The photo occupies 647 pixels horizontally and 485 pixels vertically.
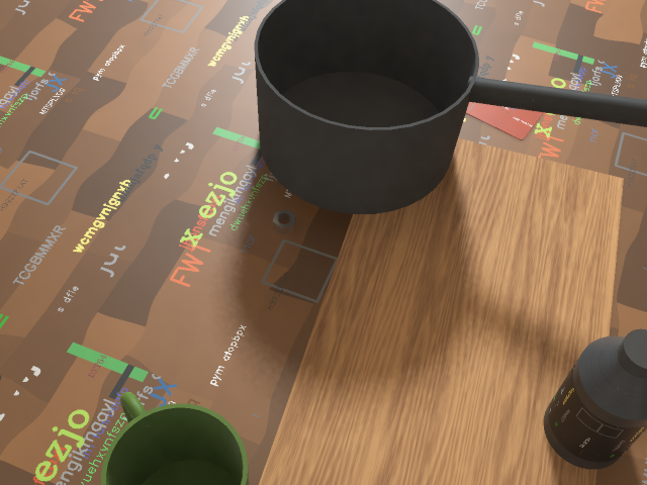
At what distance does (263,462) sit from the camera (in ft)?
1.99

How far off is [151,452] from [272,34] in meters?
0.40

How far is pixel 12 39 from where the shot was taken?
870 mm

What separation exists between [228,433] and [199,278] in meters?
0.20

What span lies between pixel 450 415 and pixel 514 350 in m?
0.08

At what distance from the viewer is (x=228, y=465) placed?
58.0 cm

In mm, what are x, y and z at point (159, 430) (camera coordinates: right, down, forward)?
(-112, 128, 547)

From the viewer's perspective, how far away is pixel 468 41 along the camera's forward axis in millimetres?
736

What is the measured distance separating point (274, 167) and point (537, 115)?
0.942 feet

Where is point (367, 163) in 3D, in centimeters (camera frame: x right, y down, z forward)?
(3.8, -6.8, 69.0)

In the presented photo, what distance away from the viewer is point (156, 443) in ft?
1.83

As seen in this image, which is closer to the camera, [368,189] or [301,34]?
[368,189]

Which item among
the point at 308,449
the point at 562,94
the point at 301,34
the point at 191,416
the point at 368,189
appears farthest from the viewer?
the point at 301,34

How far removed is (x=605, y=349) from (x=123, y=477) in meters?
0.34

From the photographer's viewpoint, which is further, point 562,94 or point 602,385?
point 562,94

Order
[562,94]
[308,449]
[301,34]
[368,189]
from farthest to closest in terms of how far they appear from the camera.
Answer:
[301,34]
[368,189]
[562,94]
[308,449]

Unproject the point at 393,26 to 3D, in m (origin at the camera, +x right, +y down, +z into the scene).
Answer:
(0.070, -0.216, 0.807)

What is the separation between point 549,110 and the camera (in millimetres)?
681

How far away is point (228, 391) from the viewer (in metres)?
0.64

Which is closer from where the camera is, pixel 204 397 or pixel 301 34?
pixel 204 397

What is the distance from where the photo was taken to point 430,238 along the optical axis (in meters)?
0.74

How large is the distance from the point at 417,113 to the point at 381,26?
3.71 inches

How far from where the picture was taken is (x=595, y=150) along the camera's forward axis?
32.12 inches
